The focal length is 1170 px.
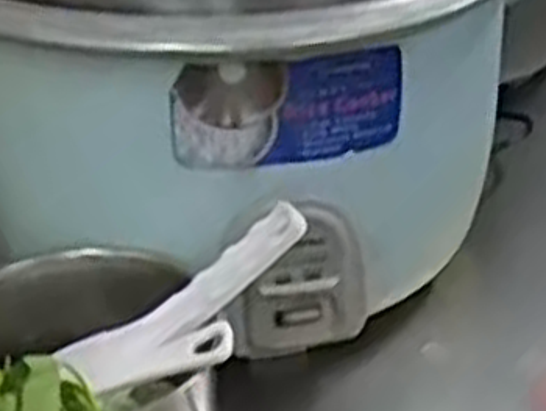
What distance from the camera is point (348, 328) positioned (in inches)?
30.78

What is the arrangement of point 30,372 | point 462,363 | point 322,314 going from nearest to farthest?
point 30,372, point 322,314, point 462,363

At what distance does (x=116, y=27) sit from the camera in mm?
702

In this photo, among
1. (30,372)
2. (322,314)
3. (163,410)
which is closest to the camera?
(30,372)

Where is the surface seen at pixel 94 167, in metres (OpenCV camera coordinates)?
(-0.109, -0.023, 0.732)

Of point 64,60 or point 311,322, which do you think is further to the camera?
point 311,322

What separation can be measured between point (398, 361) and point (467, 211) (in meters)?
0.153

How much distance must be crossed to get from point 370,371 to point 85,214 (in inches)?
9.35

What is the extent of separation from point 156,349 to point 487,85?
13.30 inches

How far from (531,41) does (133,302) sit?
0.854 meters

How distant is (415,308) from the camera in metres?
0.930

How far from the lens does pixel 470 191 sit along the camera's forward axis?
0.907 m

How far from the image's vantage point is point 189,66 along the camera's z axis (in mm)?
694

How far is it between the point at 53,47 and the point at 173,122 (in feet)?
0.270

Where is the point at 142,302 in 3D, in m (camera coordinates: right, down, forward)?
(-0.080, 0.060, 0.728)

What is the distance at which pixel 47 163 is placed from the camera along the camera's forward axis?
738mm

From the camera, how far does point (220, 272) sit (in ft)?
2.303

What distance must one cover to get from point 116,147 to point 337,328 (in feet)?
0.628

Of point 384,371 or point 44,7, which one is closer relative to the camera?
point 44,7

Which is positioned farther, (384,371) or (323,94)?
(384,371)

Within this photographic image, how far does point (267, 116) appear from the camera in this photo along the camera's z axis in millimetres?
712

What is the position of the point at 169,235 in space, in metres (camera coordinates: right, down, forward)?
(-0.064, 0.019, 0.732)

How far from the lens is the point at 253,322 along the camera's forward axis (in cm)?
76.5
